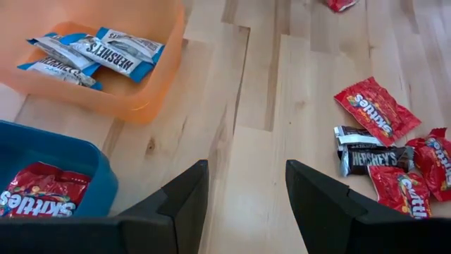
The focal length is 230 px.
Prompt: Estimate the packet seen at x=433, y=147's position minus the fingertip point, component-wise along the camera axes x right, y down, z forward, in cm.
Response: [22.0, 0.1, 14.3]

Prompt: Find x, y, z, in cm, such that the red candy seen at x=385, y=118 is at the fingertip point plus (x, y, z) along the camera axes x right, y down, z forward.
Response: [18.1, -3.1, 16.4]

